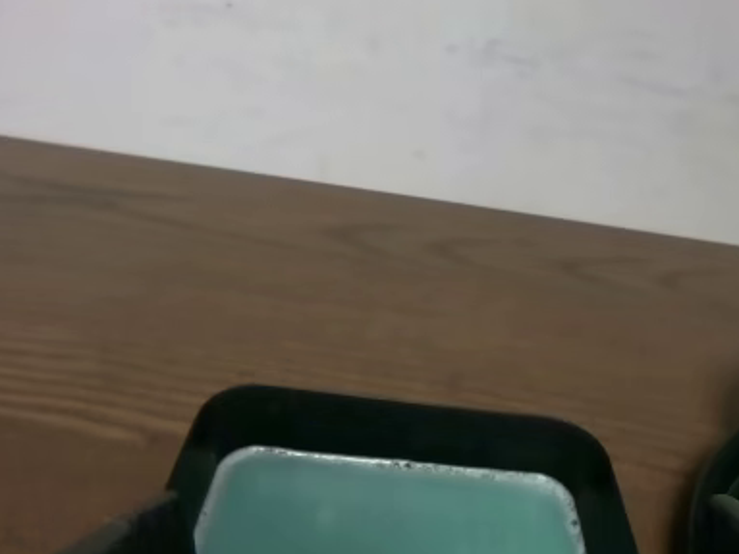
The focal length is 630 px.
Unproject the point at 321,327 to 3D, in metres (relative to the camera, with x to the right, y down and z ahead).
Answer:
(-0.030, 0.032, 0.408)

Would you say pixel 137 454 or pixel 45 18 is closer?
pixel 137 454

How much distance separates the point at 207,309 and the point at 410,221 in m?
0.217

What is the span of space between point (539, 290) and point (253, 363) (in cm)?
23.3

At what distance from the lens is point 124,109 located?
1.952 ft

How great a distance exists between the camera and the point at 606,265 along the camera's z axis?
53.5 cm

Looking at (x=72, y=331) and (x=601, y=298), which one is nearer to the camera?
(x=72, y=331)

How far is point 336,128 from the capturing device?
585 millimetres

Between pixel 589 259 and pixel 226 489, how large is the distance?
0.383m

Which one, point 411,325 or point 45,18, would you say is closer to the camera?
point 411,325

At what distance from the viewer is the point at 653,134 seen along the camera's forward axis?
55.9cm

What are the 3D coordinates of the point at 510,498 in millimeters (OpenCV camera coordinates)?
(68, 107, 291)

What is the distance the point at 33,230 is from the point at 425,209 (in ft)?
1.023

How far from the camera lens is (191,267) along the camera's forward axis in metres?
0.452

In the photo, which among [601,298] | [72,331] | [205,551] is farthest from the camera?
[601,298]

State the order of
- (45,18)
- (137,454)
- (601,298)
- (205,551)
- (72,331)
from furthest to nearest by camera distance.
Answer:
1. (45,18)
2. (601,298)
3. (72,331)
4. (137,454)
5. (205,551)

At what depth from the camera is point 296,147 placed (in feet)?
1.959

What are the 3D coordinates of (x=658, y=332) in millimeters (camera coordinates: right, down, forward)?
(218, 42, 450)

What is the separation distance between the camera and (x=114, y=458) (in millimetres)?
301

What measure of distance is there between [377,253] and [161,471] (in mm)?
253

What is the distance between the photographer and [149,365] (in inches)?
14.16

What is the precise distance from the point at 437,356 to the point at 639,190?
31.9cm

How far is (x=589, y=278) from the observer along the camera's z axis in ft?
1.671
